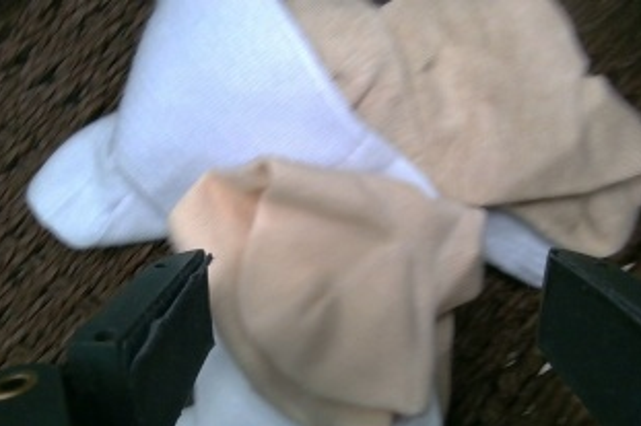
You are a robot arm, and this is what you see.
Q: Does the width of the cloth seen at column 345, row 272 exceed 10 centimetres? True or false?
A: False
Q: Now find how far the dark wicker basket seen at column 11, row 68 is from the cloth seen at column 345, row 272. Measure in centimeters. Roughly is fine. Write numbers in words.
A: Fourteen centimetres
Q: Please report the distance between the lens and the cloth seen at column 345, row 272. Measure in centimeters. Roughly is fine. Write numbers in words.
A: Twelve centimetres
Q: Say the depth of the dark wicker basket. Measure in centimeters. Roughly is fine. Write numbers in words.
A: Sixteen centimetres
